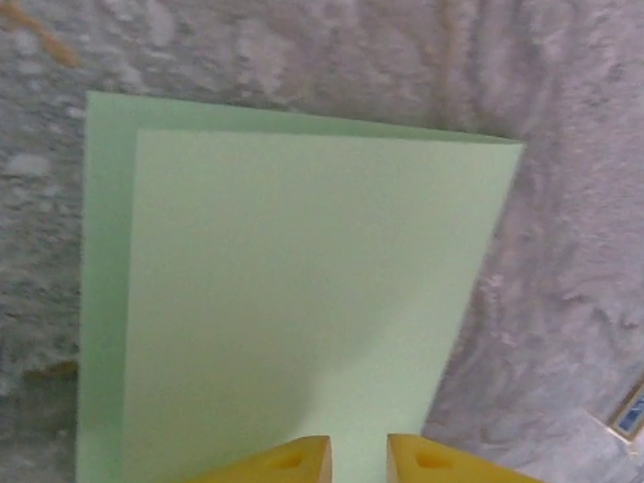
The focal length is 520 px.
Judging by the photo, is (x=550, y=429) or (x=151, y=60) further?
(x=550, y=429)

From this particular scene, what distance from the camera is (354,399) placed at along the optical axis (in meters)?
0.130

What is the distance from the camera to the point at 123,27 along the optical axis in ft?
0.215

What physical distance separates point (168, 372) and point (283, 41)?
0.187ft

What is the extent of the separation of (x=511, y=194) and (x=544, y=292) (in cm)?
5.9

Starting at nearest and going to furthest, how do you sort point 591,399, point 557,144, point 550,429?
1. point 557,144
2. point 550,429
3. point 591,399

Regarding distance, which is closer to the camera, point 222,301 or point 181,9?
point 181,9

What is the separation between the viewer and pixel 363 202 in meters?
0.100

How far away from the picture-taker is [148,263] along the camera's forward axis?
0.256 ft

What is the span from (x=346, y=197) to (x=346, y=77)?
2.1 cm

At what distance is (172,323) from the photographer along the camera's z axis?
8.5 centimetres

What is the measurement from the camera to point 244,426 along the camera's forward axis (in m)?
0.107

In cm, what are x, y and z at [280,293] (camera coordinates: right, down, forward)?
(-0.8, 1.0, 9.7)

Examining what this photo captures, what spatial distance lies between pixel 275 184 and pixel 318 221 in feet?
0.043

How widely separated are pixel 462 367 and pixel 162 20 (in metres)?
0.135

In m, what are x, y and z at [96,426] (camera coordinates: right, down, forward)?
(-0.039, 0.032, 0.089)

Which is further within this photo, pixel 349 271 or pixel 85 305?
pixel 349 271

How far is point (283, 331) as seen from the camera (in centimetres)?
10.2

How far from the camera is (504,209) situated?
13.6 cm

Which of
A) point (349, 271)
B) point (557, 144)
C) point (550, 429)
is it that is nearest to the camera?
point (349, 271)

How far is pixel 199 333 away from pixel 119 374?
1.5 cm

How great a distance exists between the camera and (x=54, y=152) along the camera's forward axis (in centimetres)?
6.7

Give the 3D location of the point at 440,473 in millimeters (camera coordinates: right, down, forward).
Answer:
(17, 33, 71)
